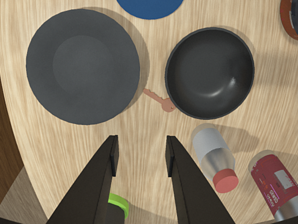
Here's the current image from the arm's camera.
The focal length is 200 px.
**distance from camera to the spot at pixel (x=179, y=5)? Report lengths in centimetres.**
22.1 centimetres

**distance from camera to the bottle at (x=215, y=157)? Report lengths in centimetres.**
23.3 centimetres

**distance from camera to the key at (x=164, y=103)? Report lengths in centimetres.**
28.0 centimetres

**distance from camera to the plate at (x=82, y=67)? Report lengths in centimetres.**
25.1 centimetres

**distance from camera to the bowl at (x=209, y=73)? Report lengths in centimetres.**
26.2 centimetres

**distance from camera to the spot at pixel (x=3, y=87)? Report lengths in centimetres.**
26.0 centimetres

